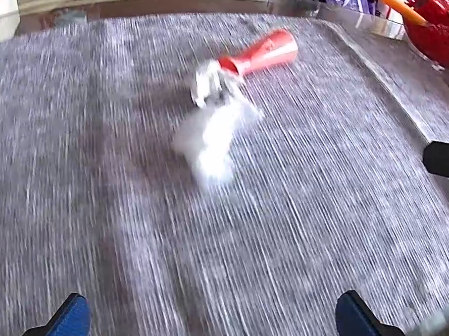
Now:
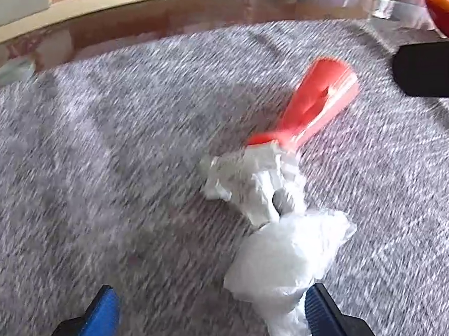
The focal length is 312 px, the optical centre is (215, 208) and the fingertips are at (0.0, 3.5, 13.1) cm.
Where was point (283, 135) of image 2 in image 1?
[236, 62]
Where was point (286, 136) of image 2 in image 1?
[237, 63]
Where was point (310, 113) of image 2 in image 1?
[255, 53]
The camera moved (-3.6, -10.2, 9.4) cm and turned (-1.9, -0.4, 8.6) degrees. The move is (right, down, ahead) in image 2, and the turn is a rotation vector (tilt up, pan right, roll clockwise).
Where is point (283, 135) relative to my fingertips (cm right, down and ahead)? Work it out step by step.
In image 1: (236, 62)
Lens distortion: too large to triangulate
Depth by eye ≈ 15.2 cm
Right of the camera ≈ 3.4 cm
Down from the camera ≈ -3.7 cm
From the fingertips = (right, down, depth) - fingertips = (3.4, -3.7, 15.2) - (0.0, 3.5, 13.1) = (3.4, -7.2, 2.1) cm
If I closed now, would that point be between the fingertips? no
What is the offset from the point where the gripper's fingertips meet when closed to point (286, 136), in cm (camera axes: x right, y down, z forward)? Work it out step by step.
In image 1: (237, 63)
Lens distortion: too large to triangulate
Depth by eye ≈ 15.2 cm
Right of the camera ≈ 3.6 cm
Down from the camera ≈ -3.7 cm
From the fingertips = (right, down, depth) - fingertips = (3.6, -3.7, 15.2) - (0.0, 3.5, 13.1) = (3.6, -7.2, 2.1) cm
If I closed now, would that point be between the fingertips? no
